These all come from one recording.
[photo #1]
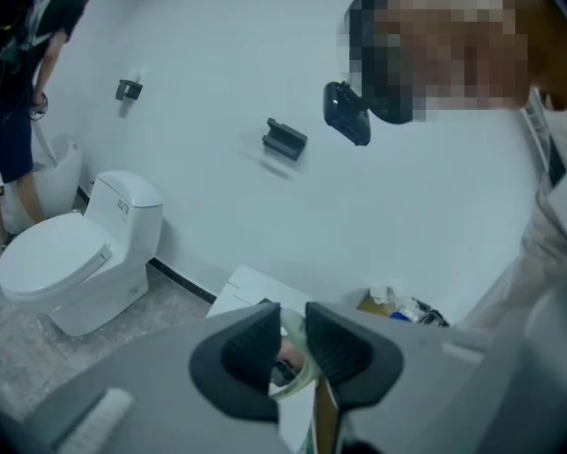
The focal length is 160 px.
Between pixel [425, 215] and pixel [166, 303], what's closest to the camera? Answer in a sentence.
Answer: Pixel [425, 215] is in front.
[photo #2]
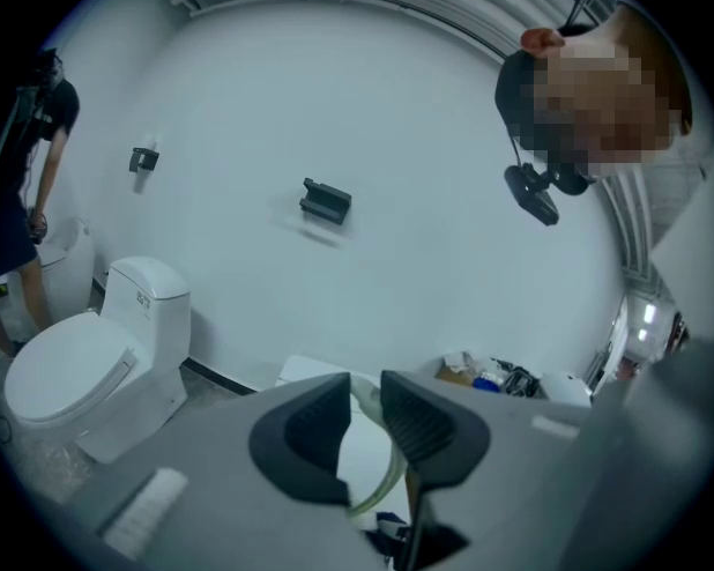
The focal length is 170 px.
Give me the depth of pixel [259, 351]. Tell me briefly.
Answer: Roughly 75.2 centimetres from the viewpoint.
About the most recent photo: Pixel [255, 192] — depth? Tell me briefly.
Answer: 60.7 centimetres, roughly.
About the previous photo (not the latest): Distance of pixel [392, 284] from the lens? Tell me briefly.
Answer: Roughly 76.5 centimetres.
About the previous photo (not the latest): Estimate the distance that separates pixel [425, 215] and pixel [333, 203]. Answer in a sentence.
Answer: They're about 51.3 centimetres apart.
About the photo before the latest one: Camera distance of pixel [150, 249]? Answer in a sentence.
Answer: The depth is 63.6 centimetres.
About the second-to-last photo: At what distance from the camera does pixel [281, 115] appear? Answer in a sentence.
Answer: I'd estimate 60.7 centimetres.
